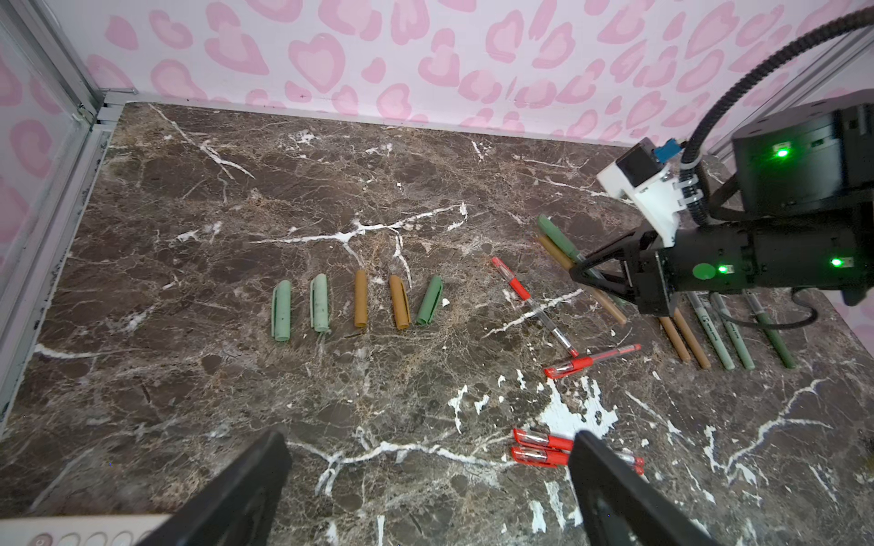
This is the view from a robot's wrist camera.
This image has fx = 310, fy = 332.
Measured along the approach axis, the fingertips are short of the red pen at column 556, row 372 by 201 millimetres.
The lateral move that lines the hand up with the red pen at column 556, row 372 is 148 millimetres right.
